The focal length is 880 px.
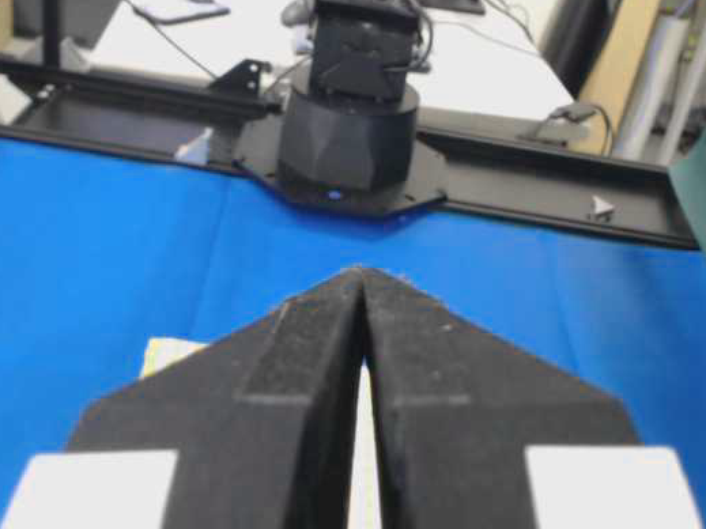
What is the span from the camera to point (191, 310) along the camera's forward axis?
60.3 centimetres

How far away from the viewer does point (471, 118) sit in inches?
41.78

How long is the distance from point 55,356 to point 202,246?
162 mm

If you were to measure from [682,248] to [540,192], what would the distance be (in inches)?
5.84

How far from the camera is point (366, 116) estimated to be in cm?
70.7

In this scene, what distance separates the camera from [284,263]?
0.67 meters

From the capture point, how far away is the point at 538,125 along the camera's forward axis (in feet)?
3.48

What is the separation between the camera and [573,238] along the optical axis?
2.662ft

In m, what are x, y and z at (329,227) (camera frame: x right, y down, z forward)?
(-0.019, -0.030, 0.725)

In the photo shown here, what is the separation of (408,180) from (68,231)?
0.962ft

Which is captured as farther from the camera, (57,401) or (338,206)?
(338,206)

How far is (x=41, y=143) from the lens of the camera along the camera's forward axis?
79.8cm

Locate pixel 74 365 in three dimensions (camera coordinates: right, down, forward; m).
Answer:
(-0.169, 0.061, 0.542)

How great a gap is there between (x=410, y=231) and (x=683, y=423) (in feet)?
0.88

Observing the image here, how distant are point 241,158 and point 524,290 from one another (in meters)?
0.27

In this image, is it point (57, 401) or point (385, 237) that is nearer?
point (57, 401)

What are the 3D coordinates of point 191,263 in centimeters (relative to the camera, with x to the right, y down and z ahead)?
(-11.9, -0.1, 65.6)

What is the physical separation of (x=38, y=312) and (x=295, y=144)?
0.858 feet

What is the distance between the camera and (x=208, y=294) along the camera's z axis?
62.2 cm

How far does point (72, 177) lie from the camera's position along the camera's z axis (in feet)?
2.47
